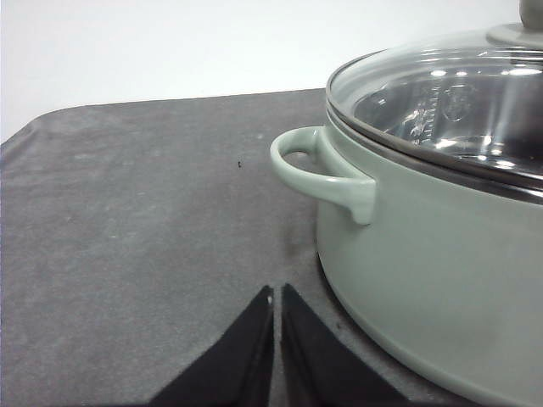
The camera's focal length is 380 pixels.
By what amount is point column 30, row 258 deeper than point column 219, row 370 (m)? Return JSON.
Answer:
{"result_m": 0.267}
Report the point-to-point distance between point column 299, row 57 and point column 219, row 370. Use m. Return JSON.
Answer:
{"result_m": 0.685}
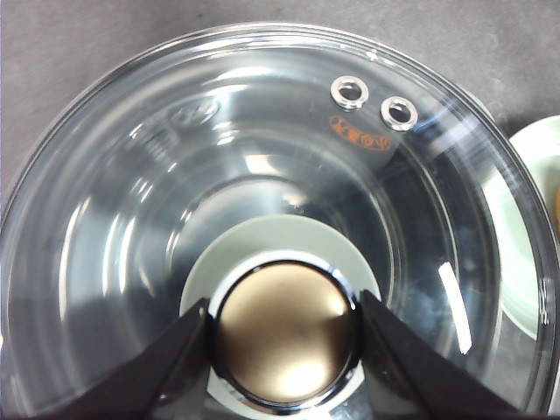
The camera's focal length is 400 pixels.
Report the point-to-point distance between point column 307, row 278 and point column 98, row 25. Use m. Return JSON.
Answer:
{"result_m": 0.344}
